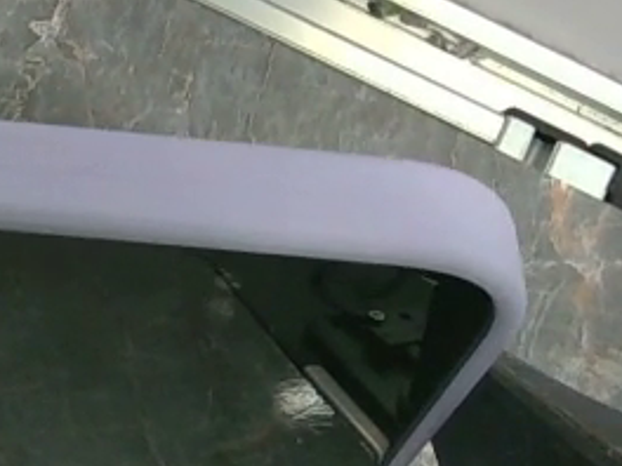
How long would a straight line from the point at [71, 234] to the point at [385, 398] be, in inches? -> Best guess: 1.8 inches.
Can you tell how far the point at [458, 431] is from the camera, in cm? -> Around 13.6 centimeters.
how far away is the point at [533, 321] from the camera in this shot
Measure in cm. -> Close to 29.3 centimeters.
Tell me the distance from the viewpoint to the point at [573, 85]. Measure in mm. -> Depth: 347 millimeters.
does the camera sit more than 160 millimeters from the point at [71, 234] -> no
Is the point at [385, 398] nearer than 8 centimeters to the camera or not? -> no
